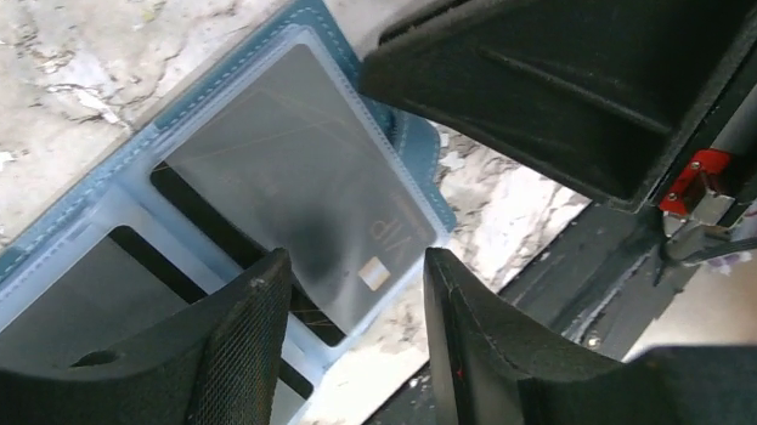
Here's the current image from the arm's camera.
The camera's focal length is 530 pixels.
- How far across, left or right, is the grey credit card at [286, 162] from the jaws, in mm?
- Left by 20 millimetres
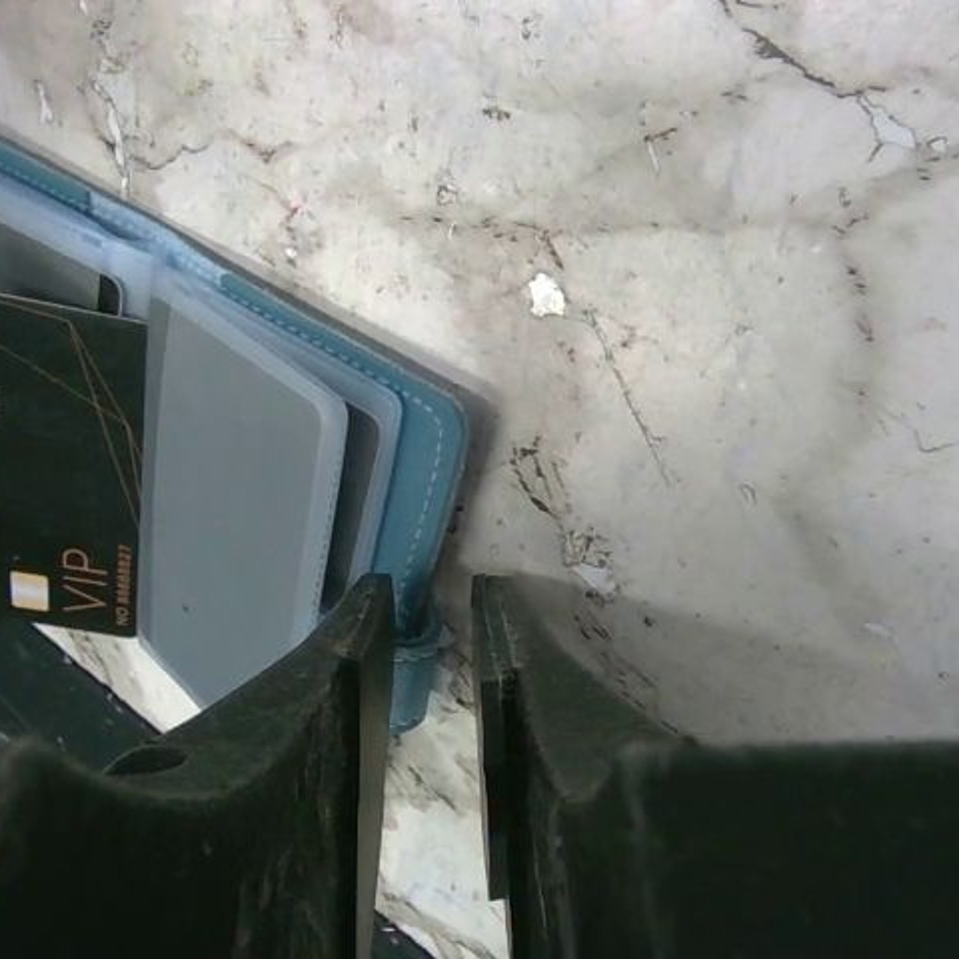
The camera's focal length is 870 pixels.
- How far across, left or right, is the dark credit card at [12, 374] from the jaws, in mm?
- Left by 87 millimetres
